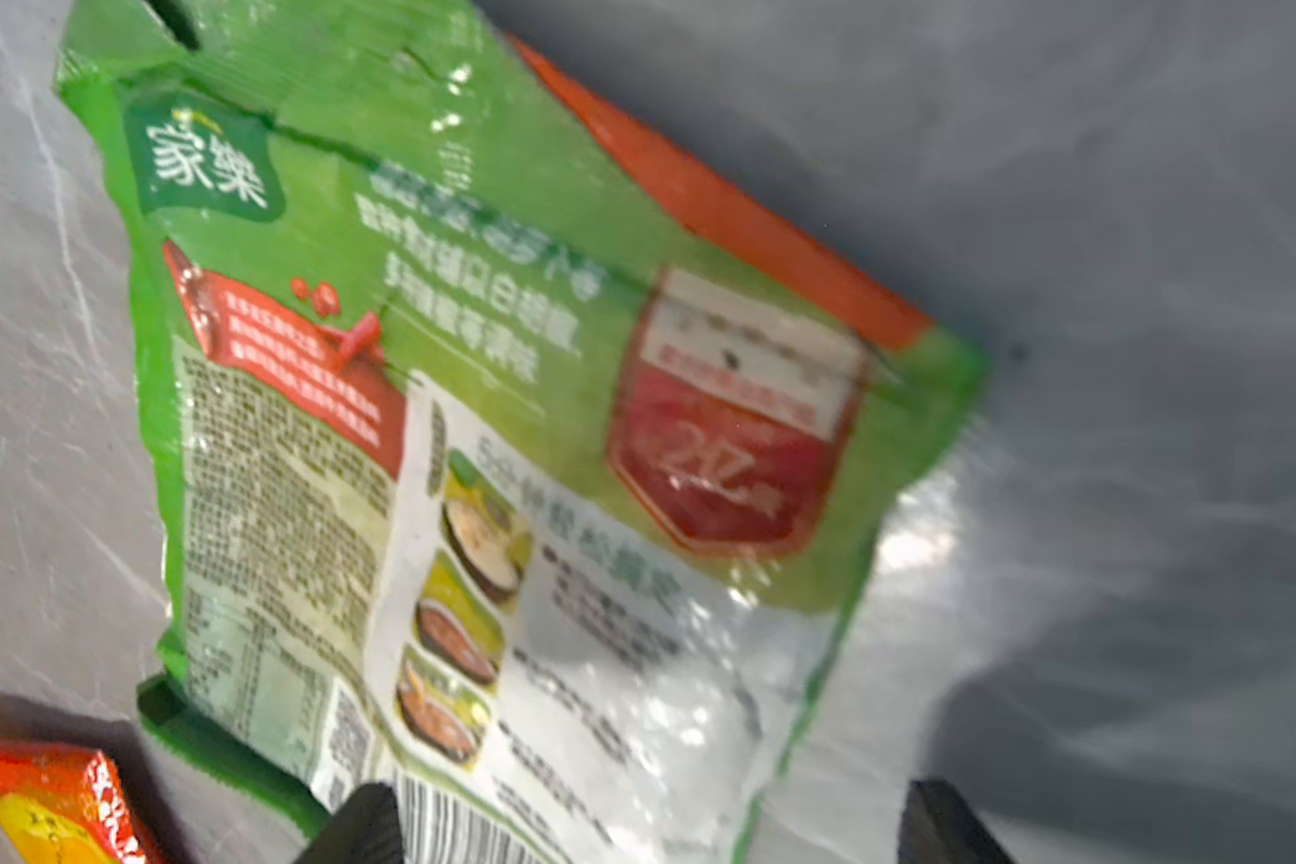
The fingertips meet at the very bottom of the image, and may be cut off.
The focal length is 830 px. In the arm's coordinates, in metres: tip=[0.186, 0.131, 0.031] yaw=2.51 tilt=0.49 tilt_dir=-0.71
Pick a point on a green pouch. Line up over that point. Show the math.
Green pouch: at (540, 425)
Spot straight below the gripper: (695, 760)
Offset right in the picture ~ -0.021 m
Offset up in the picture ~ 0.038 m
Picture right, in the arm's axes = (cos(yaw), sin(yaw)) = (cos(2.51), sin(2.51)) = (-0.807, 0.590)
Picture up, in the arm's axes = (-sin(yaw), cos(yaw)) = (-0.590, -0.807)
Move = offset right * picture right + offset up * picture up = -0.021 * (-0.807, 0.590) + 0.038 * (-0.590, -0.807) = (-0.005, -0.043) m
New position = tip + move = (0.186, 0.131) + (-0.005, -0.043) = (0.181, 0.088) m
Length of the move = sqrt((-0.005)**2 + (-0.043)**2) = 0.043 m
Lined up before moving (within 0.02 m)? 0.043 >= 0.02, so no
